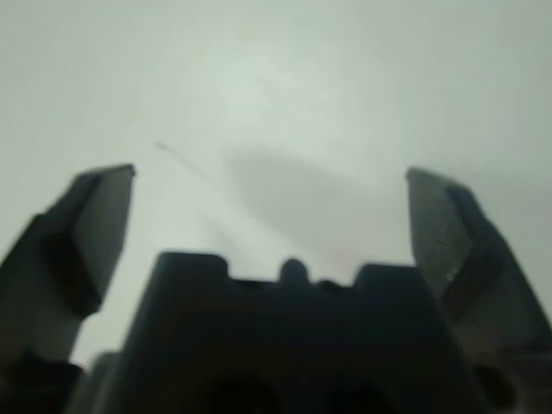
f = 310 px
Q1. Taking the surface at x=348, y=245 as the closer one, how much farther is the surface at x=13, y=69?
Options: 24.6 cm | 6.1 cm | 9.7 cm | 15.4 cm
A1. 6.1 cm

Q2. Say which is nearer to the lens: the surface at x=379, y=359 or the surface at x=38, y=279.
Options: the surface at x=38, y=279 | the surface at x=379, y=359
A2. the surface at x=379, y=359

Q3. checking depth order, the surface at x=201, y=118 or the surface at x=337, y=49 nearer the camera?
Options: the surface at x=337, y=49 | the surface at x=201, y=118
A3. the surface at x=337, y=49

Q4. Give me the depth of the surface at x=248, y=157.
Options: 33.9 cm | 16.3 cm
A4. 16.3 cm

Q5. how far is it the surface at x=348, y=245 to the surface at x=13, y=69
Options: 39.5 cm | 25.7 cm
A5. 25.7 cm

